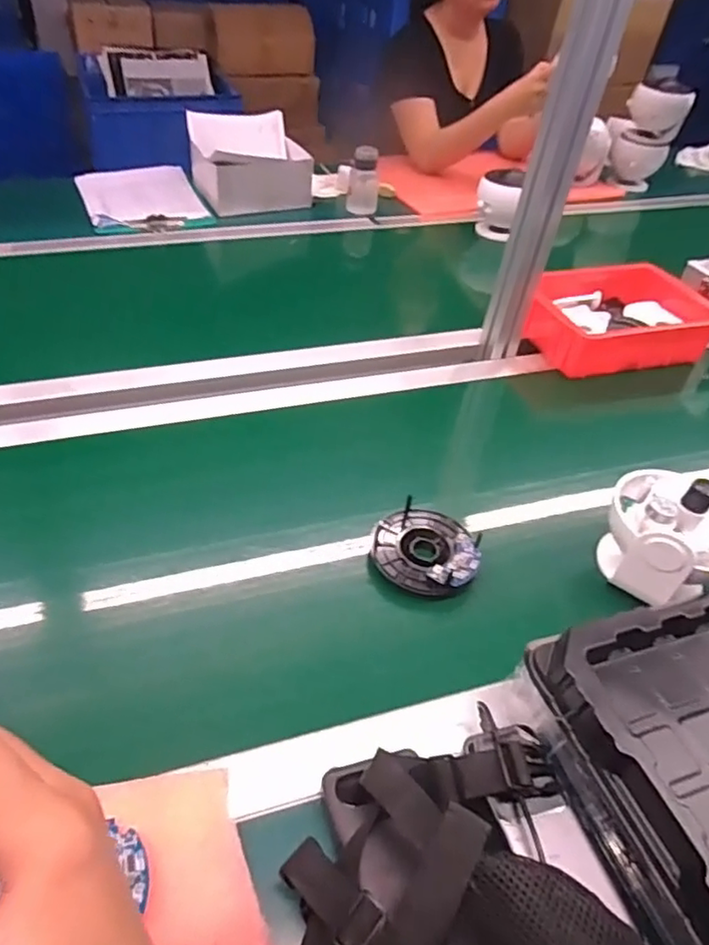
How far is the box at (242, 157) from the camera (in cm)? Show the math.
Endpoints: (191, 163), (313, 163)
Actual size ≈ 25.1 cm
Size in pixels = 313 − 191 = 122 px
Focal length ≈ 600 px
Depth = focal length × actual size ÷ size in pixels = 600 × 25.1 ÷ 122 = 123.4 cm
